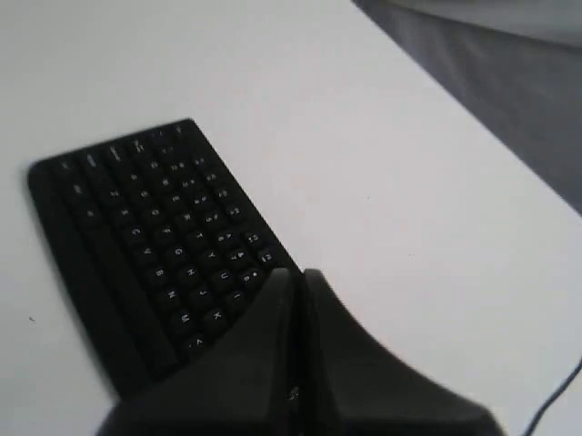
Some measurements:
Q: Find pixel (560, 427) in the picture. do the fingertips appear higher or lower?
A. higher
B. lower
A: A.
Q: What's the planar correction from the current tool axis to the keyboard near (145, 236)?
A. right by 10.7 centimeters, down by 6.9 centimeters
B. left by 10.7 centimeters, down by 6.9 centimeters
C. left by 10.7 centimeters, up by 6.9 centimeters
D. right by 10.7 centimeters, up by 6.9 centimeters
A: B.
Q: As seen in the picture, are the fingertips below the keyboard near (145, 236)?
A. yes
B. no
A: A.
